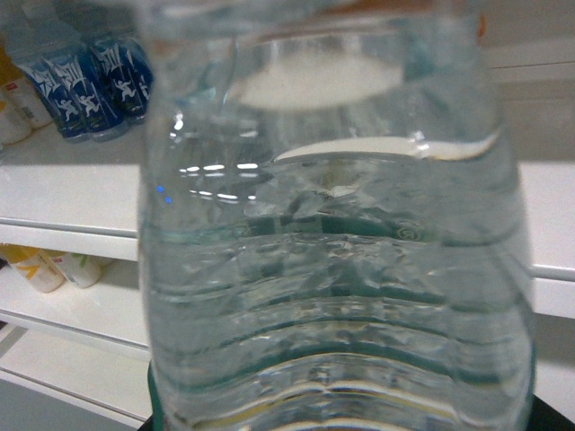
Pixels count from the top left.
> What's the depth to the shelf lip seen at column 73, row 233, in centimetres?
42.3 centimetres.
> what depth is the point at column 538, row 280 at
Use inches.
9.4 inches.
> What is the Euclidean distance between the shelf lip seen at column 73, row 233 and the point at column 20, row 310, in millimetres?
536 millimetres.
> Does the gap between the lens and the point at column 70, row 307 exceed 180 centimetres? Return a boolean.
False
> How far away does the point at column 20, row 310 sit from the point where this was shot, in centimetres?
79.2 centimetres.
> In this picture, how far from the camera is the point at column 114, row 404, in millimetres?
700 millimetres.
